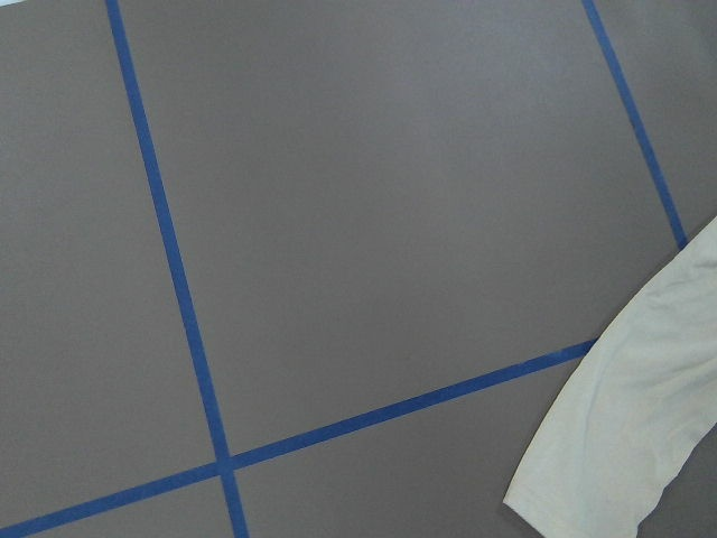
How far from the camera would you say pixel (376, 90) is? 44.0 centimeters from the camera.
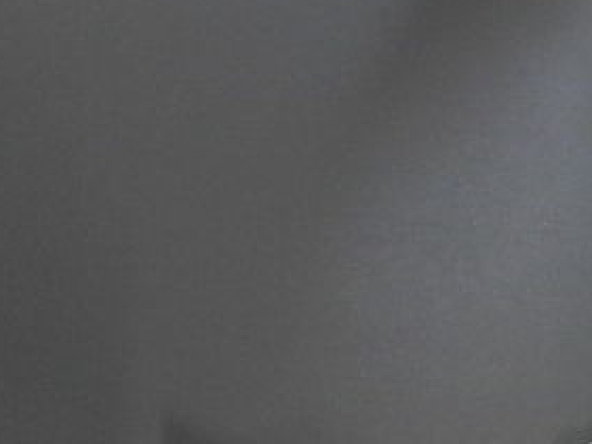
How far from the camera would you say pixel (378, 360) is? 33.7 centimeters from the camera.
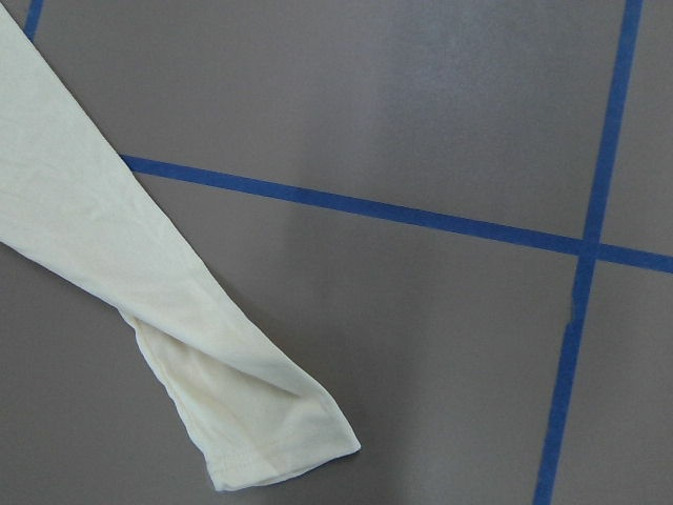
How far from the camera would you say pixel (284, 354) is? 29.1 centimeters from the camera.
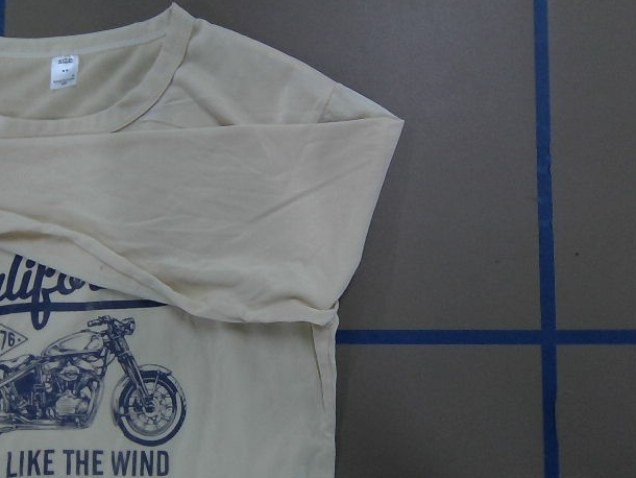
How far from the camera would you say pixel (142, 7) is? 35.5 centimeters from the camera.
